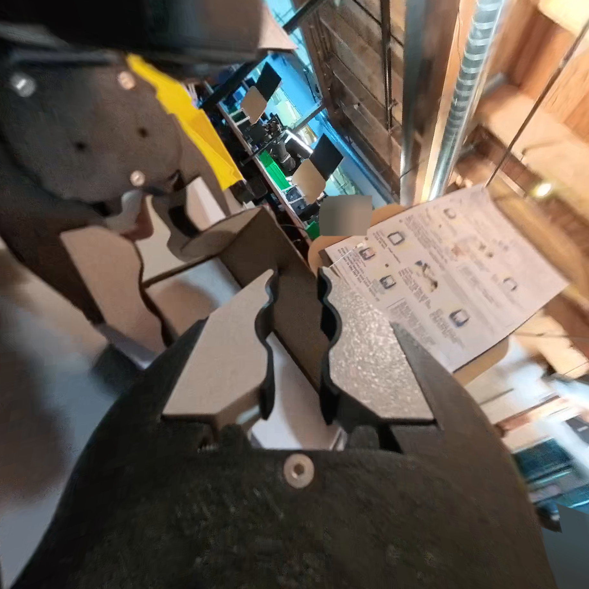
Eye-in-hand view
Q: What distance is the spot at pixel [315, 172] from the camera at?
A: about 212.1 cm
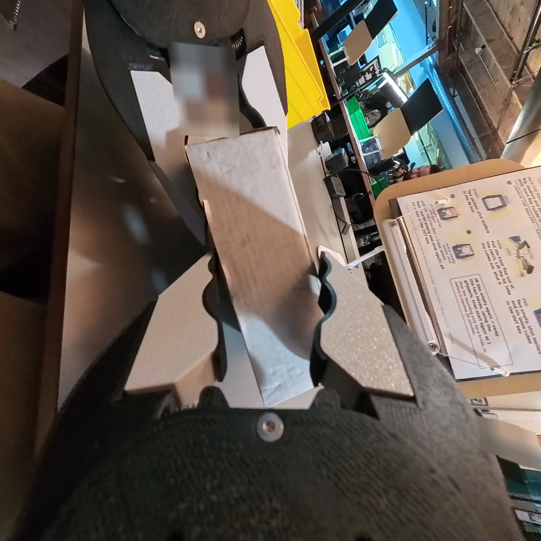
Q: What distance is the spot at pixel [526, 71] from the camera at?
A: about 385.0 cm
